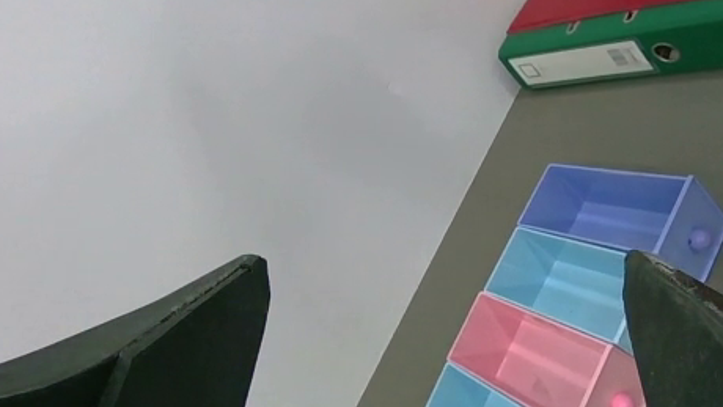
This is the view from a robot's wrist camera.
- the purple bin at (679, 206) L/R of the gripper: Right.
